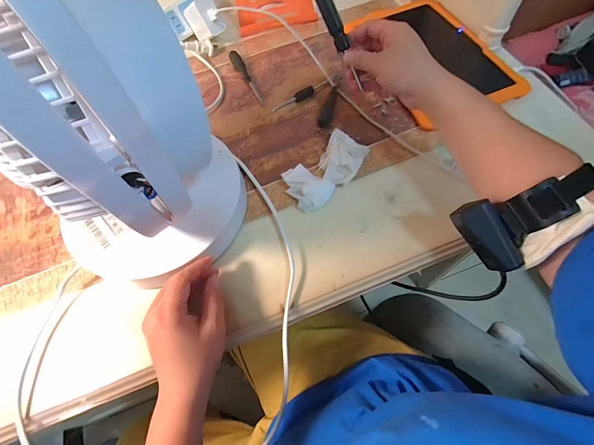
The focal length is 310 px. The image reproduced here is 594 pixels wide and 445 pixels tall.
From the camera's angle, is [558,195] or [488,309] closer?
[558,195]

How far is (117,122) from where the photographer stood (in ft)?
0.582

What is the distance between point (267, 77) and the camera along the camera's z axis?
1.649 feet

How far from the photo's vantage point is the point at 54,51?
14.4 centimetres

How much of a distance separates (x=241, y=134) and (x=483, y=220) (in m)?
0.330

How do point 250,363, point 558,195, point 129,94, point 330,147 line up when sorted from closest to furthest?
point 129,94, point 558,195, point 330,147, point 250,363

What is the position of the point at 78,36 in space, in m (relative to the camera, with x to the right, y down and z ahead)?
(-0.106, -0.090, 0.151)

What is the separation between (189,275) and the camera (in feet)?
0.995

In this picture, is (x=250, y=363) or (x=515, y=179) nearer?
(x=515, y=179)

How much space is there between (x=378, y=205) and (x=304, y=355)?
24.8 cm

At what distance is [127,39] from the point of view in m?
0.179

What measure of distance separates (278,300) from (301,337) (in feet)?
0.552

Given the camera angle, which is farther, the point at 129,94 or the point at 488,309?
the point at 488,309

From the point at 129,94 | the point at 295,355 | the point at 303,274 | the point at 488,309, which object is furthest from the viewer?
the point at 488,309

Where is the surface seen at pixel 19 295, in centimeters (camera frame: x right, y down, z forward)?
(-32.2, 8.5, 36.6)

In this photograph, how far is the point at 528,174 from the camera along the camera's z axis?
0.893 feet

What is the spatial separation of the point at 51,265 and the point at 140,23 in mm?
325

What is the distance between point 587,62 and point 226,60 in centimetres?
101.3

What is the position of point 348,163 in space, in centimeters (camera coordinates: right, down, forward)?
(6.6, -7.6, 39.7)

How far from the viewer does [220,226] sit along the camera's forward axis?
1.140ft

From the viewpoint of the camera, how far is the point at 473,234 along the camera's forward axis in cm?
28.8

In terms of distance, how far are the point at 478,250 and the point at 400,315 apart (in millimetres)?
305

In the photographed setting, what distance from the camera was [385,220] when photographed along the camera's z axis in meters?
0.379
